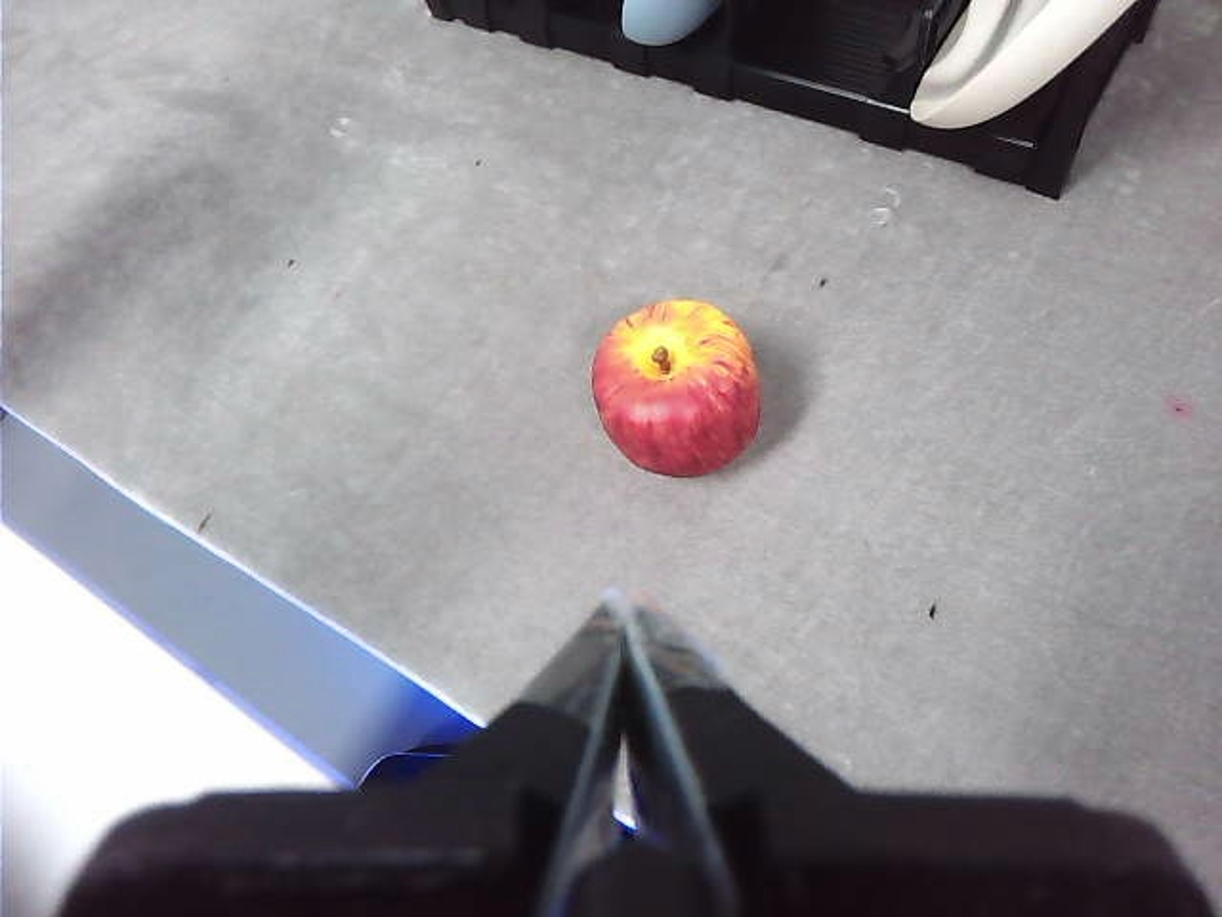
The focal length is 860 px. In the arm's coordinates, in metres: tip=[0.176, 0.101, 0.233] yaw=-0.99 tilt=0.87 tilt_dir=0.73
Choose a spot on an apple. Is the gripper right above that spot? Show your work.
Apple: pixel (678, 388)
Going straight down, the gripper lands at: (725, 794)
Offset right in the image ≈ -0.007 m
Offset up in the image ≈ 0.141 m
Image right, in the arm's axes = (cos(yaw), sin(yaw)) = (cos(-0.99), sin(-0.99)) = (0.549, -0.836)
Image up, in the arm's axes = (-sin(yaw), cos(yaw)) = (0.836, 0.549)
Move = offset right * image right + offset up * image up = -0.007 * (0.549, -0.836) + 0.141 * (0.836, 0.549) = (0.114, 0.083) m
Goal = tip + move = (0.176, 0.101) + (0.114, 0.083) = (0.290, 0.184) m
Length of the move = sqrt(0.114^2 + 0.083^2) = 0.141 m
Lined up (within 0.02 m)? 0.141 >= 0.02, so no
